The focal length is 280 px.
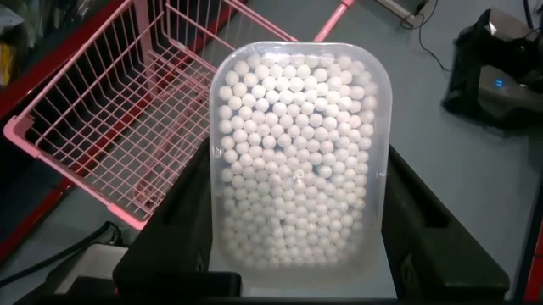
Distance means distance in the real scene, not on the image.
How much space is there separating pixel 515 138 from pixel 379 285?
1146 mm

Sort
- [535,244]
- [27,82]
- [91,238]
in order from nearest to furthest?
[27,82], [91,238], [535,244]

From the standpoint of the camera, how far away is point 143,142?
4.054 feet

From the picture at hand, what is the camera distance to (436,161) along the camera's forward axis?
1.388m

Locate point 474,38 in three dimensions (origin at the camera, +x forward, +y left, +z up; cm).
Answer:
(149.6, -113.1, 63.6)

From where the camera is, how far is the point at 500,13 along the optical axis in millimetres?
1461

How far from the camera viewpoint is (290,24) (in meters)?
1.478

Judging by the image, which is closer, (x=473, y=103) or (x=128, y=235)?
(x=128, y=235)

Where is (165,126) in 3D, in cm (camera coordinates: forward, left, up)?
(123.9, 44.4, 12.7)

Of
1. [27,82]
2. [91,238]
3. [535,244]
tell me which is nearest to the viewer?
[27,82]

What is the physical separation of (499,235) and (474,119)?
59.9 centimetres

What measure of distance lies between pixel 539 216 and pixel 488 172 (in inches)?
11.24

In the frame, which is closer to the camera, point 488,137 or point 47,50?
point 47,50

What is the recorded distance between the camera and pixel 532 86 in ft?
4.381

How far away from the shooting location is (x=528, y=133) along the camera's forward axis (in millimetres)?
1522

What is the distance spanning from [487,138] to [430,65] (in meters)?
0.492

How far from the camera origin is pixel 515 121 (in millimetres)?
1406

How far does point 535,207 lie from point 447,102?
66.7cm

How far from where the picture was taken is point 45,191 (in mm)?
1049

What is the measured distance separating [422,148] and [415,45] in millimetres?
622

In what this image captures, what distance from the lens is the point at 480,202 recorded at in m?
1.358

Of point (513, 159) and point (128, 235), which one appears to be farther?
point (513, 159)

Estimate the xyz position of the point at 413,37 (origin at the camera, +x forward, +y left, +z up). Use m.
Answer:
(1.590, -0.847, 0.678)
